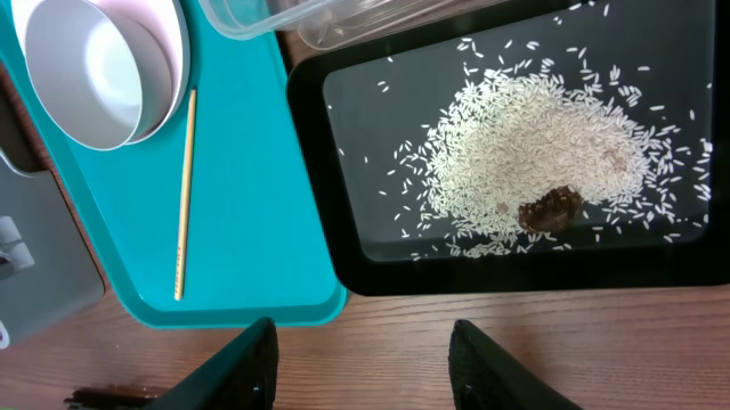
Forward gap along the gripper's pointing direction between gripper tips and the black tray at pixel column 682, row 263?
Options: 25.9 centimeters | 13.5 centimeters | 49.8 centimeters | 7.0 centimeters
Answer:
13.5 centimeters
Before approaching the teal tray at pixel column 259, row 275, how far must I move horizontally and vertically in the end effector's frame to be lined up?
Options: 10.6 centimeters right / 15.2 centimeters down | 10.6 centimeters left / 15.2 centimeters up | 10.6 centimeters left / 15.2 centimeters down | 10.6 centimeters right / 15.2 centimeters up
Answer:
10.6 centimeters left / 15.2 centimeters down
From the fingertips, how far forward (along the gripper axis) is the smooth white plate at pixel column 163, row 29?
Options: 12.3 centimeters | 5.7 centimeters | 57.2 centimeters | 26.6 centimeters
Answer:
26.6 centimeters
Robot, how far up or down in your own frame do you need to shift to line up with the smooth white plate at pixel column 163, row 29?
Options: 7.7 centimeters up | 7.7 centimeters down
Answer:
7.7 centimeters up
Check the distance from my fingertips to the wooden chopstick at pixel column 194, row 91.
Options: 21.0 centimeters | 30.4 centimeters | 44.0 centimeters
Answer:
30.4 centimeters
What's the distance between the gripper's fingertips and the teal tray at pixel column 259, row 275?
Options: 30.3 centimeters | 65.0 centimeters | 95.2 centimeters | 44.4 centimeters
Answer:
30.3 centimeters
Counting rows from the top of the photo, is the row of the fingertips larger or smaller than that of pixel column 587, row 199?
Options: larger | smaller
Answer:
larger
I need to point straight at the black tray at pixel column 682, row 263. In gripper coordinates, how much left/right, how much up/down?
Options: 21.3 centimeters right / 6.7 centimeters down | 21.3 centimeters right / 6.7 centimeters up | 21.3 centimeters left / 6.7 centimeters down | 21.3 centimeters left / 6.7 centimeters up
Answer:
21.3 centimeters right / 6.7 centimeters down
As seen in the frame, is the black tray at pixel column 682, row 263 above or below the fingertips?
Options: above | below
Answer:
above
